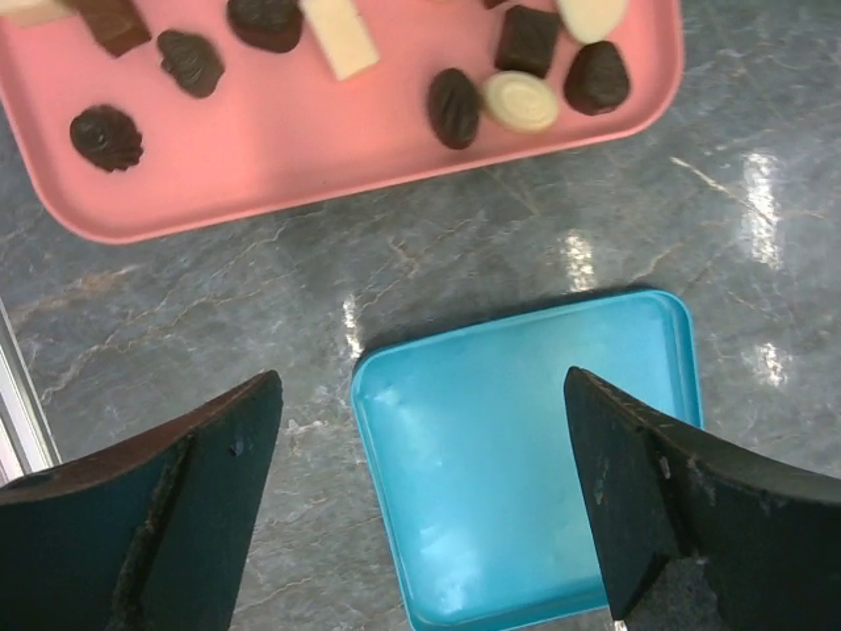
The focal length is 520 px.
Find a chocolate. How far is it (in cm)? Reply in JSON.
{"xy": [107, 137], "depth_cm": 22.8}
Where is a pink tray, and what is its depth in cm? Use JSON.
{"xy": [284, 137], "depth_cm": 24.8}
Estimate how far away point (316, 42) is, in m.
0.240
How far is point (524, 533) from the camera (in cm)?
30.3
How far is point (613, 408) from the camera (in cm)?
11.1
